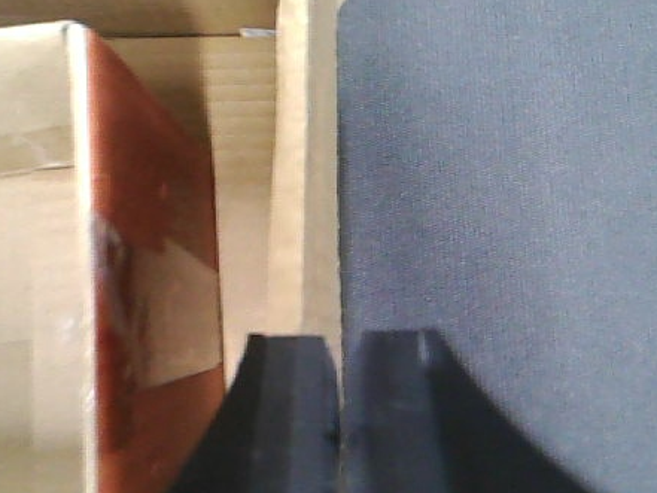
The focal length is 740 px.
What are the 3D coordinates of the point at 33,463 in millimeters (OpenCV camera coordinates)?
(-121, 88, 315)

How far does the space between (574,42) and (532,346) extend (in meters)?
0.146

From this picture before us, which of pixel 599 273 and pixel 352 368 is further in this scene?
pixel 599 273

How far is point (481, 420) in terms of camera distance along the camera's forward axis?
0.086 metres

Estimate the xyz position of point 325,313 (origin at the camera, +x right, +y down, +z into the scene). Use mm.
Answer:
(-1, 15, 165)

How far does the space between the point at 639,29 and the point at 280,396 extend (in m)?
0.320

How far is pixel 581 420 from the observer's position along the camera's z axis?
32.8 cm

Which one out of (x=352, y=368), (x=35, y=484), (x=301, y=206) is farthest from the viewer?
(x=35, y=484)

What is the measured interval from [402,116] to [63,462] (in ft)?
0.687

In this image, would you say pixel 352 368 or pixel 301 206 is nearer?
pixel 352 368

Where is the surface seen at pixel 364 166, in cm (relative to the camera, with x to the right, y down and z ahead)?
(1.7, -3.8, 34.2)

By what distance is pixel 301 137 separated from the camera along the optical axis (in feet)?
0.457

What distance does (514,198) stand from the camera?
0.341 m

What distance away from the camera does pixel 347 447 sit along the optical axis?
0.288 feet

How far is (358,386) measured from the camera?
0.316ft

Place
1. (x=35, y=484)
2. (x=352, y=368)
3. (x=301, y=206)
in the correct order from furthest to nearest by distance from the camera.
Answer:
(x=35, y=484), (x=301, y=206), (x=352, y=368)

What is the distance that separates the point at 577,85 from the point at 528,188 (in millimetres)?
56

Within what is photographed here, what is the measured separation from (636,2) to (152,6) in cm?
22.8

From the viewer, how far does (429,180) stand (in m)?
0.342

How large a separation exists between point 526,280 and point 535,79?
9.6 centimetres

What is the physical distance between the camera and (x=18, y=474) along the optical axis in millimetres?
315

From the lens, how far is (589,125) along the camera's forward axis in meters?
0.343

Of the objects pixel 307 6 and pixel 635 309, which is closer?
pixel 307 6
